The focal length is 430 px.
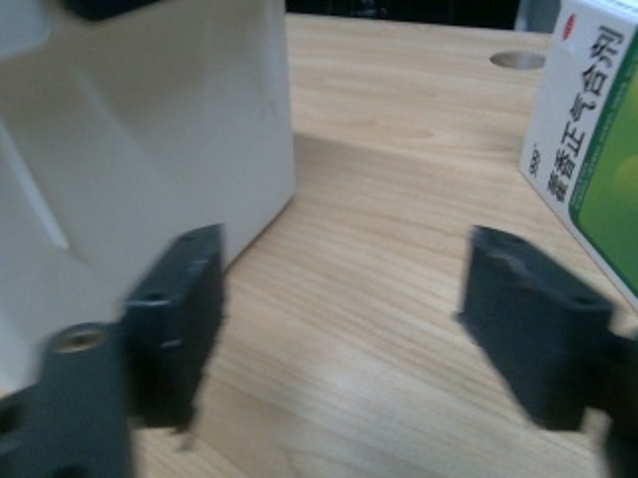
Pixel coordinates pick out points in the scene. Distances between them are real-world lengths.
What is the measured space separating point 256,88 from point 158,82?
5.3 centimetres

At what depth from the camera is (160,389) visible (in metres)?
0.070

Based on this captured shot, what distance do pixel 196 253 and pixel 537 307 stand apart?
2.49 inches

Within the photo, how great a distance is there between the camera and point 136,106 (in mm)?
123

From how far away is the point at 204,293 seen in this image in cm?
8.1

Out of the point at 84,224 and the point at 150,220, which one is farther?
the point at 150,220

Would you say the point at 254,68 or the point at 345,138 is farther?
the point at 345,138

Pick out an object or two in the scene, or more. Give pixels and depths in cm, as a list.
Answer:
- box [80, 150]: 11.1 cm

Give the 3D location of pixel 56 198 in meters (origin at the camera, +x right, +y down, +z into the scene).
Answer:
(-0.068, -0.011, 0.109)

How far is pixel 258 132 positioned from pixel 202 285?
11.8 centimetres

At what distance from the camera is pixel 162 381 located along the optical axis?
7.0 cm

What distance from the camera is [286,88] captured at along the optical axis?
0.194 metres

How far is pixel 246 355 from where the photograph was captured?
167 millimetres

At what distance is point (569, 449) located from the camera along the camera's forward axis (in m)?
0.137

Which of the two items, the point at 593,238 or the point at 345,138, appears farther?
the point at 345,138

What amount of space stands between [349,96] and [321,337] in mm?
234

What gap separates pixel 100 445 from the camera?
47mm

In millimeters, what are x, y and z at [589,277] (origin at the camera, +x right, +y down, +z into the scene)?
(116, 17, 189)
